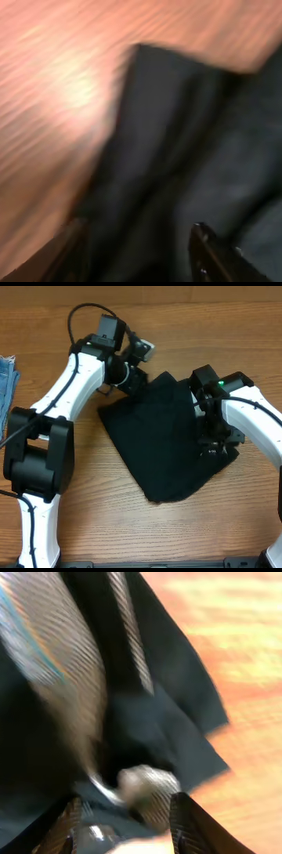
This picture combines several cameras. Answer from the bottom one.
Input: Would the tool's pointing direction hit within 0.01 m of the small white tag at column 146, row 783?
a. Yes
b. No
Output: b
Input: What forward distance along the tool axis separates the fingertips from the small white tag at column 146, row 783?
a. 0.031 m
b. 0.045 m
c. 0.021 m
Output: b
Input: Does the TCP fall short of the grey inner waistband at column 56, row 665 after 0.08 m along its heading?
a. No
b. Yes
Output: a
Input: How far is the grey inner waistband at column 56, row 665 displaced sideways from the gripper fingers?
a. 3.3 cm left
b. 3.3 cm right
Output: a
